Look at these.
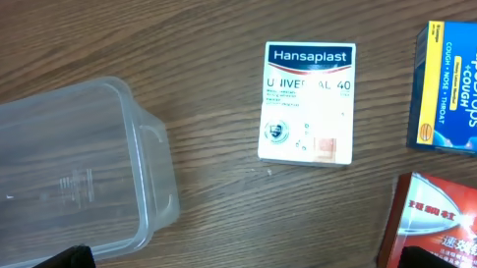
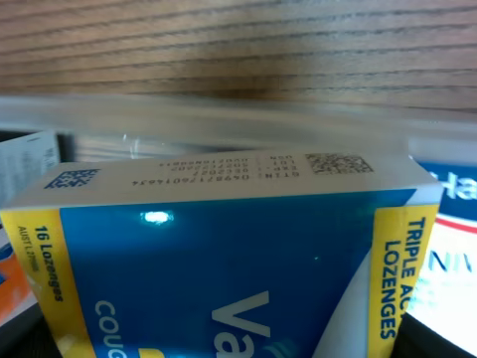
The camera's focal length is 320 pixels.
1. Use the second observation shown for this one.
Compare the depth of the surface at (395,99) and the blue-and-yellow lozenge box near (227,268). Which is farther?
surface at (395,99)
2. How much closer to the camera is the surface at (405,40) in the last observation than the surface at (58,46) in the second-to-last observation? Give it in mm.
238
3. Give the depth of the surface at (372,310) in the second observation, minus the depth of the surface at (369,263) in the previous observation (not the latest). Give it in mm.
-220
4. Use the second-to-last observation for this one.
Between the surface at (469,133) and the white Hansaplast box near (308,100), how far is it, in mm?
135
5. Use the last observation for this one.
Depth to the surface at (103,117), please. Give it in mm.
158
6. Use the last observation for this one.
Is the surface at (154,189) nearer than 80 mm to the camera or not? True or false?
true
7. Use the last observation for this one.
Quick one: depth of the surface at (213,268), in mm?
59
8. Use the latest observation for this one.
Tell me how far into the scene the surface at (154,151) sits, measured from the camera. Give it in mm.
157
